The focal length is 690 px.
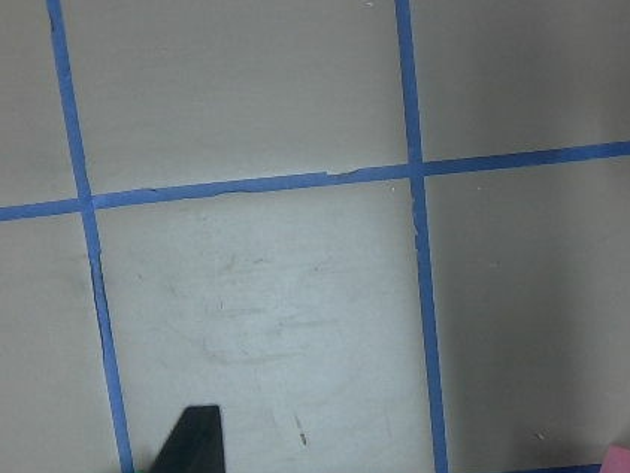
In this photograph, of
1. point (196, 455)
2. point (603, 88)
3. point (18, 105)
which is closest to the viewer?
point (196, 455)

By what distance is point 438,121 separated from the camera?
481mm

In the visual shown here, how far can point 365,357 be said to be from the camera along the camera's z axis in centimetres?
50.1

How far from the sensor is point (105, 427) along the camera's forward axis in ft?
1.724

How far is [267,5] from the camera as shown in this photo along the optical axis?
486 mm

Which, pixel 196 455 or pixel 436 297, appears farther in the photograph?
pixel 436 297

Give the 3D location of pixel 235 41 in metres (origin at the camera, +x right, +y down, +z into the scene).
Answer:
(-0.055, -0.136, 0.491)

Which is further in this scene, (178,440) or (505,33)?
(505,33)

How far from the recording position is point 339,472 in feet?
1.672

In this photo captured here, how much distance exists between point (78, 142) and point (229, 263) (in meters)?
0.136

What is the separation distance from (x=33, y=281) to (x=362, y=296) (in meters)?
0.239

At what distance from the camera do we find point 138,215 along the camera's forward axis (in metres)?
0.510

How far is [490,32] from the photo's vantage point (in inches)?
18.60

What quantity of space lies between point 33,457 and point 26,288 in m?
0.127

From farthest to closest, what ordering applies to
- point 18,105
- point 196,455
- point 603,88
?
point 18,105, point 603,88, point 196,455

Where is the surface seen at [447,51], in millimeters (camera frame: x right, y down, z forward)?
(92, -128, 477)

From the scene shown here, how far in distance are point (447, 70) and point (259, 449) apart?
1.005ft

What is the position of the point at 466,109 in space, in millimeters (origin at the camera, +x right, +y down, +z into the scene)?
(106, -89, 478)

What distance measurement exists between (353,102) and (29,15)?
234mm

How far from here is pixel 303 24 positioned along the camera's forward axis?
19.10 inches

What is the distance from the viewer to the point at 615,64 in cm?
46.6

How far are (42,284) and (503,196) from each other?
339 mm

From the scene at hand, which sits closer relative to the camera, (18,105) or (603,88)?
(603,88)
